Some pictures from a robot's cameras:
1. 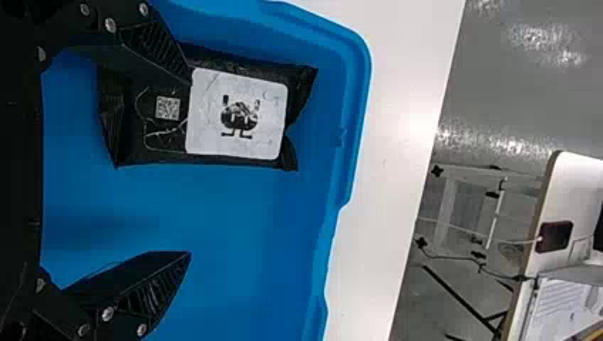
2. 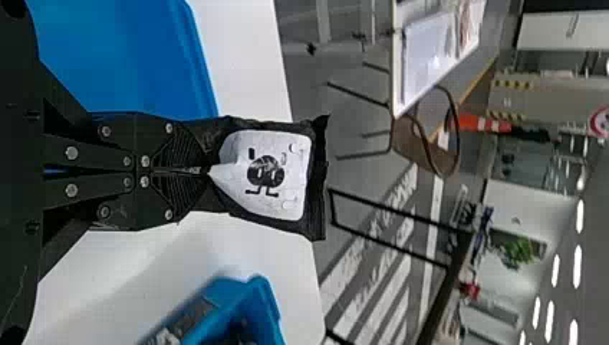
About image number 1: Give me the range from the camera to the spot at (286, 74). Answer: The depth is 22.9 centimeters.
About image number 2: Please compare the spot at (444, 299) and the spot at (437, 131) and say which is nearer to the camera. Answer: The spot at (444, 299) is nearer.
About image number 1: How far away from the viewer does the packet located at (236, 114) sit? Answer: It's about 21.5 centimeters away.
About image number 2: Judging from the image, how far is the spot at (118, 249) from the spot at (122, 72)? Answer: I'd say 18.4 centimeters.
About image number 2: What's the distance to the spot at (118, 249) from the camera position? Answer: Somewhere near 33.1 centimeters.
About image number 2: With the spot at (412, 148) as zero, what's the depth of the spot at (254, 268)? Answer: Something like -141.8 centimeters.
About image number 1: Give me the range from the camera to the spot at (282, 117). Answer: It's 23.1 centimeters away.
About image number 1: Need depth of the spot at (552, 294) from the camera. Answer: That's 83.7 centimeters.
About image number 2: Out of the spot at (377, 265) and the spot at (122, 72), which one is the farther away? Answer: The more distant is the spot at (377, 265).
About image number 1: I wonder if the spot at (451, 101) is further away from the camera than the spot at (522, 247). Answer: yes
